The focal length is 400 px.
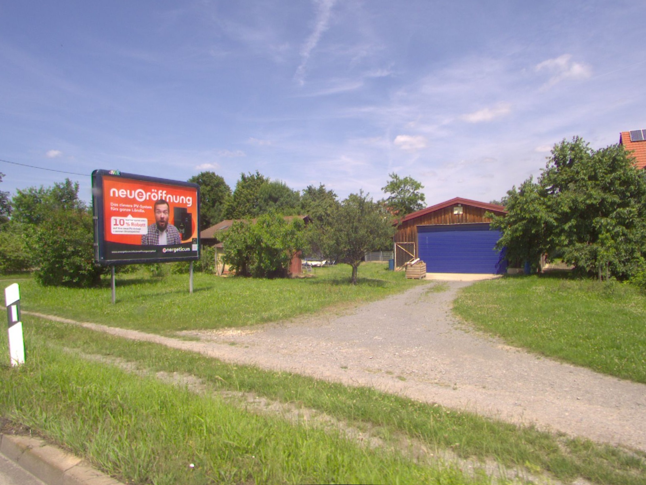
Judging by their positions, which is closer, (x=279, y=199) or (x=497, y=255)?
(x=497, y=255)

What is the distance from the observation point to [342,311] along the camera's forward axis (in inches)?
485

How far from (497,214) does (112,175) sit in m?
21.7

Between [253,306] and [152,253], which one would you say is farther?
[152,253]

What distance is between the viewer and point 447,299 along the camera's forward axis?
580 inches

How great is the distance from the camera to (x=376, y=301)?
1462cm

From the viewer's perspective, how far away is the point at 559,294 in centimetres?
1301

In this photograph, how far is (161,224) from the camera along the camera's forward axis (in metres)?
14.2

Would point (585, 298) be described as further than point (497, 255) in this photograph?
No

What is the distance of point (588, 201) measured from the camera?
17422mm

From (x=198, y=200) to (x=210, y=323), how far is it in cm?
679

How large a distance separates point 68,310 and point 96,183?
12.4 feet

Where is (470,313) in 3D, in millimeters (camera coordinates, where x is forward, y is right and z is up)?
(10908, 4156, -1898)

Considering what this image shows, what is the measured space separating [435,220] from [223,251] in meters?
14.4

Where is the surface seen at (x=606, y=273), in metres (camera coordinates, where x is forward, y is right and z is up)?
(16.71, 12.32, -1.28)

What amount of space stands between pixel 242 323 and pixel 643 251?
55.3 ft

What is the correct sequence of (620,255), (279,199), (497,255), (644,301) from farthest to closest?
1. (279,199)
2. (497,255)
3. (620,255)
4. (644,301)

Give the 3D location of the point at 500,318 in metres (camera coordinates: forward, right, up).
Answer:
(9.64, 4.42, -1.80)

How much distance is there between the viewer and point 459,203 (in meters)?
26.4

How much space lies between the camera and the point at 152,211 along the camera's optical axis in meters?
13.9

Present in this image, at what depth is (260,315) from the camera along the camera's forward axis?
11021 mm

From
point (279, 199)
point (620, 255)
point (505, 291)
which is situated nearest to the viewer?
point (505, 291)

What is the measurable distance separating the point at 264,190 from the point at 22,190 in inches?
1358
